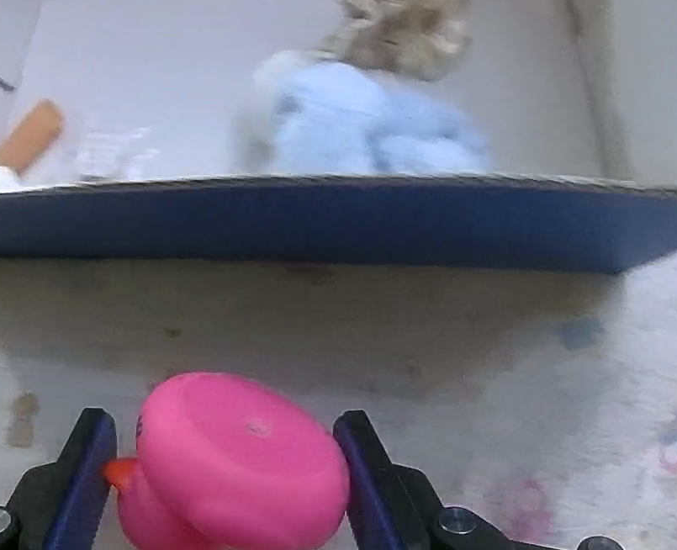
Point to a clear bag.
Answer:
(113, 151)

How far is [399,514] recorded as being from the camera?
80 millimetres

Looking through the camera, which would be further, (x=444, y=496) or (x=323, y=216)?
(x=444, y=496)

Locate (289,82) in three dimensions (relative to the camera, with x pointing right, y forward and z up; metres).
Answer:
(-0.013, 0.153, 0.060)

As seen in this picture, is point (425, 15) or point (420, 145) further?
point (425, 15)

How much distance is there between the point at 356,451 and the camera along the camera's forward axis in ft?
0.329

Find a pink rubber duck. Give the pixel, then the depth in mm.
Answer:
[244,479], 83 mm

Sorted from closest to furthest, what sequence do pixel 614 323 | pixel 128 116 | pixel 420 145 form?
pixel 420 145
pixel 614 323
pixel 128 116

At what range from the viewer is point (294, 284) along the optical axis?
0.689 ft

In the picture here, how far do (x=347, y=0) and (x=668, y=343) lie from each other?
0.177m

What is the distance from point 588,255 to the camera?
157mm

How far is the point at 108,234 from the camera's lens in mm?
157

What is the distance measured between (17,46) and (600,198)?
0.332m

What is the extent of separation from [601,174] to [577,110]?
0.030 m

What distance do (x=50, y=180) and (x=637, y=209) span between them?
0.864ft

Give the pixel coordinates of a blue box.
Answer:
(298, 231)

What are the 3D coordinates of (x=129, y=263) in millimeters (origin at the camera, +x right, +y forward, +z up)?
(-95, 223, 6)

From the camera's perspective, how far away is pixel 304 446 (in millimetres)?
97

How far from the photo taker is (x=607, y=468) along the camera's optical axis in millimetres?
166

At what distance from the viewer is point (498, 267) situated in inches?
7.60
